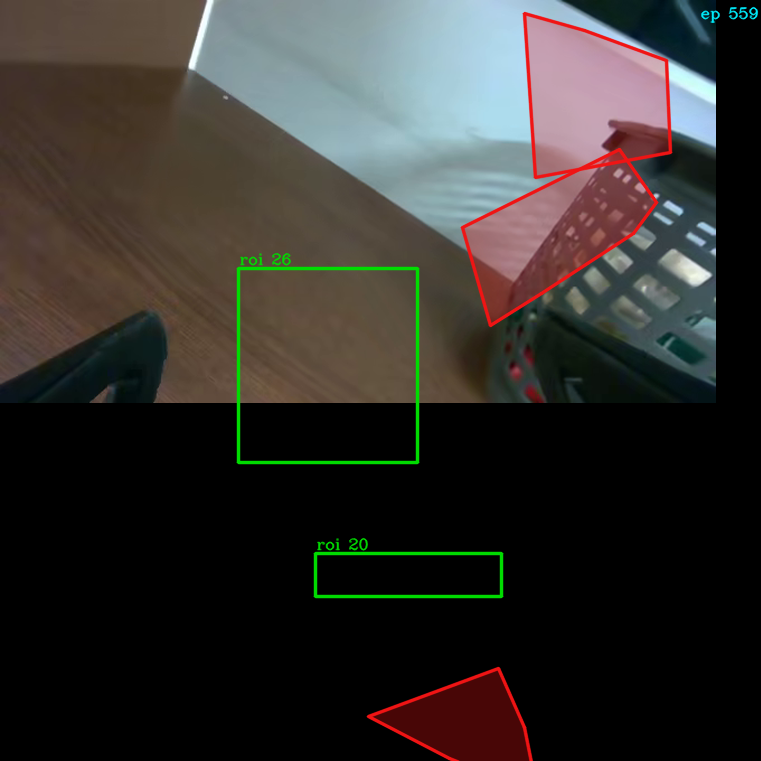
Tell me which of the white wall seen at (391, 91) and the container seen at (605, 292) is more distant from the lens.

The white wall, by depth.

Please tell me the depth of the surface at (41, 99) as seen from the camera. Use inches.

I'd estimate 16.1 in.

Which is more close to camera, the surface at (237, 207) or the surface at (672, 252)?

That's the surface at (672, 252).

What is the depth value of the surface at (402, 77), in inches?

Estimated at 23.1 in.

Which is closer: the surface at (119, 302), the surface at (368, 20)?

The nearer one is the surface at (119, 302).

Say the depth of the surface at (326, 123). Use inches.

Roughly 25.6 in.

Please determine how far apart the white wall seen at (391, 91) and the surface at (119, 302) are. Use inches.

I get 18.9 in.

